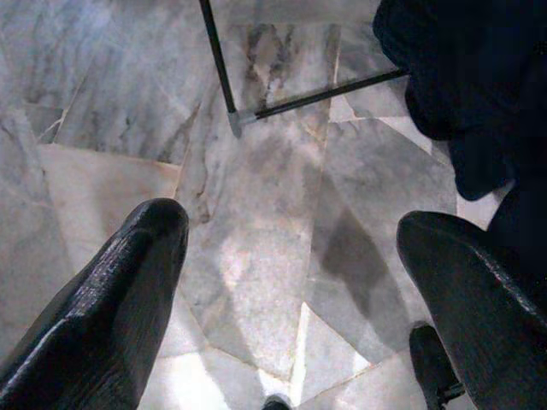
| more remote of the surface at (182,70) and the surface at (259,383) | The surface at (182,70) |
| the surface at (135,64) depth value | 84.5 cm |
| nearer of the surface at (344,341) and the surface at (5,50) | The surface at (344,341) |
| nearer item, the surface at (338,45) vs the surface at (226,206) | The surface at (226,206) |
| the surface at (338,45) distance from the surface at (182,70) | 39.1 cm |
